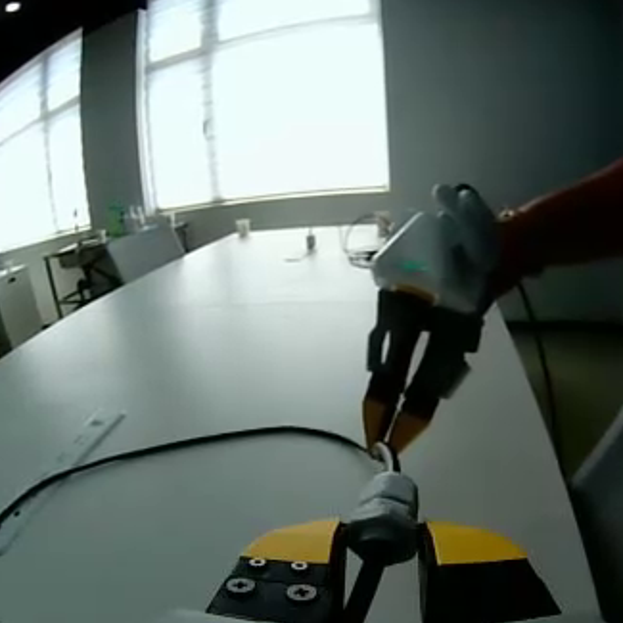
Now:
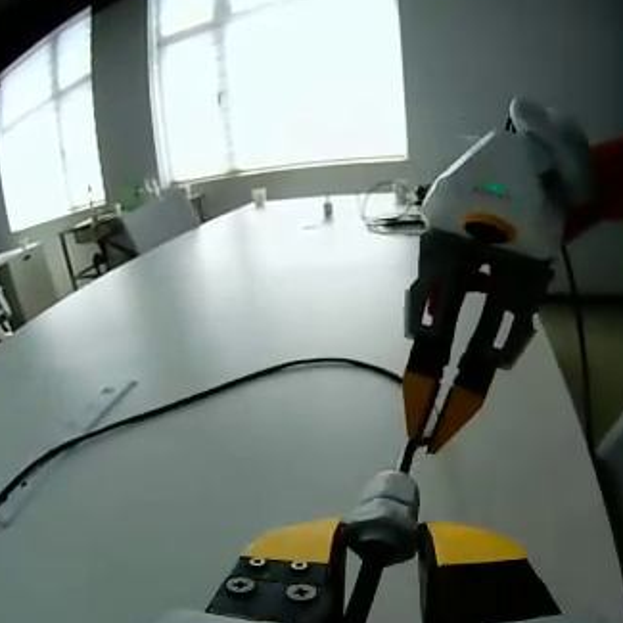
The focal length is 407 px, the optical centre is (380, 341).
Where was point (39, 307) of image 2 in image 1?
[25, 332]
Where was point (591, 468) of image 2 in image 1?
[566, 495]
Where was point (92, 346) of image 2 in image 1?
[80, 376]
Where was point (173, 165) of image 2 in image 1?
[158, 192]
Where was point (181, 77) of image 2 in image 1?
[168, 104]
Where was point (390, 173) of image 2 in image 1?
[372, 204]
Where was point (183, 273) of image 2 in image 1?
[167, 304]
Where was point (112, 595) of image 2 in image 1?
[107, 622]
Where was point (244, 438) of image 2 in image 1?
[231, 472]
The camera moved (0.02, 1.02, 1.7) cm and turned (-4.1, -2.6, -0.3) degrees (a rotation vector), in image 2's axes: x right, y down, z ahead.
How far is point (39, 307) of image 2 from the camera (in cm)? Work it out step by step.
In image 1: (25, 332)
Lens distortion: too large to triangulate
Estimated depth: about 254.0 cm
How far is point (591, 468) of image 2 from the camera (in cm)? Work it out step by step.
In image 1: (566, 495)
Lens distortion: too large to triangulate
Estimated depth: about 32.4 cm
